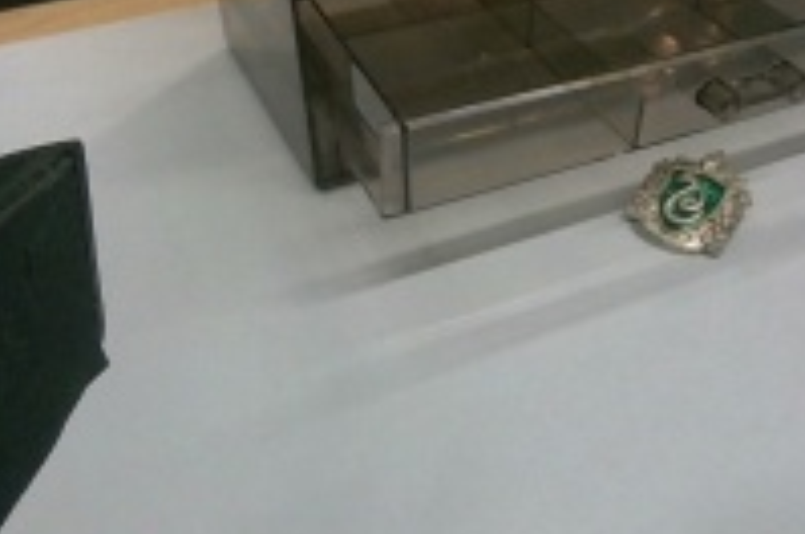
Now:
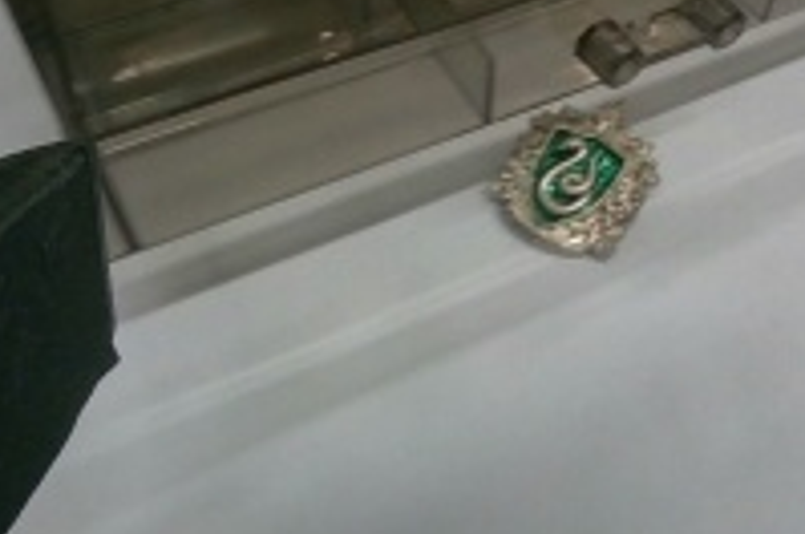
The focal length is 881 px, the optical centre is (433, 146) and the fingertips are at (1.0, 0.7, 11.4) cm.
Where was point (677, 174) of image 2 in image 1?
[764, 204]
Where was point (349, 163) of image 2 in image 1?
[538, 169]
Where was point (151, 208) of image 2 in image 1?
[419, 179]
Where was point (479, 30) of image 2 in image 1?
[635, 76]
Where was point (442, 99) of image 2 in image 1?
[599, 133]
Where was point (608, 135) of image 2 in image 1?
[713, 173]
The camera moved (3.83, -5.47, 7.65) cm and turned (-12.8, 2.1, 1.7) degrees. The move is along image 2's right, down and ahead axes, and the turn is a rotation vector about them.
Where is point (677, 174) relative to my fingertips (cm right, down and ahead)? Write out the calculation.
Match in image 1: (764, 204)
Lens distortion: small
With the camera's turn undone = (764, 204) rotated by (12.8, -2.1, -1.7) degrees = (730, -3)
Shift in y = -3 − 174 = -177 px
Pixels from centre = -3 − 146 = -149 px
Depth = (focal length × move down − pixels from centre × move ahead) ÷ shift = (881 × (-5.47) − (-149) × 7.65) ÷ (-177) = (-4819.07 − (-1139.85)) ÷ (-177) = -3679.22 ÷ (-177) = 20.8 cm
Right of the camera = (x − centre x) × depth ÷ focal length = (677 − 433) × 20.8 ÷ 881 = 5.8 cm
Down from the camera = (y − centre y) × depth ÷ focal length = (174 − 146) × 20.8 ÷ 881 = 0.7 cm
Offset = (right, down, depth) − fingertips = (5.8, 0.7, 20.8) − (1.0, 0.7, 11.4) = (4.8, 0.0, 9.4) cm
Between the fingers? no
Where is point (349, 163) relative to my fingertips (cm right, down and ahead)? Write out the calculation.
Match in image 1: (538, 169)
Lens distortion: small
With the camera's turn undone = (538, 169) rotated by (12.8, -2.1, -1.7) degrees = (505, -33)
Shift in y = -33 − 163 = -196 px
Pixels from centre = -33 − 146 = -179 px
Depth = (focal length × move down − pixels from centre × move ahead) ÷ shift = (881 × (-5.47) − (-179) × 7.65) ÷ (-196) = (-4819.07 − (-1369.35)) ÷ (-196) = -3449.72 ÷ (-196) = 17.6 cm
Right of the camera = (x − centre x) × depth ÷ focal length = (349 − 433) × 17.6 ÷ 881 = -1.7 cm
Down from the camera = (y − centre y) × depth ÷ focal length = (163 − 146) × 17.6 ÷ 881 = 0.3 cm
Offset = (right, down, depth) − fingertips = (-1.7, 0.3, 17.6) − (1.0, 0.7, 11.4) = (-2.7, -0.4, 6.2) cm
Between the fingers? no
